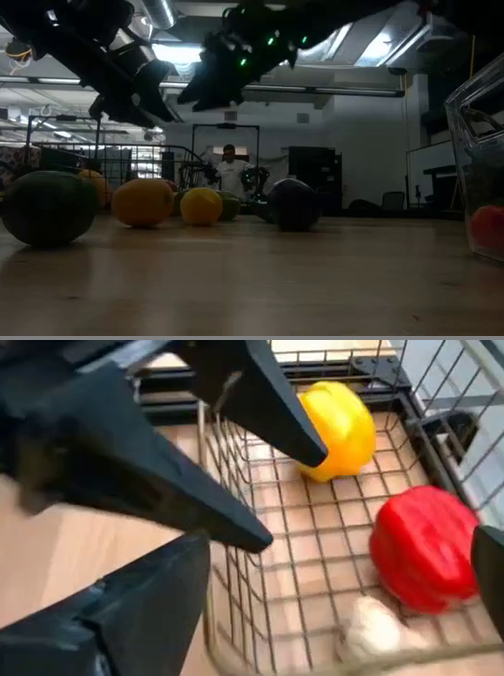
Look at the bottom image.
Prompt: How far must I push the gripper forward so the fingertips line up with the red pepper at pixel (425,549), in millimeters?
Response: The red pepper at pixel (425,549): 145 mm.

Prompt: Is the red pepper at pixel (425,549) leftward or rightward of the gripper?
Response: Going by the photo, right.

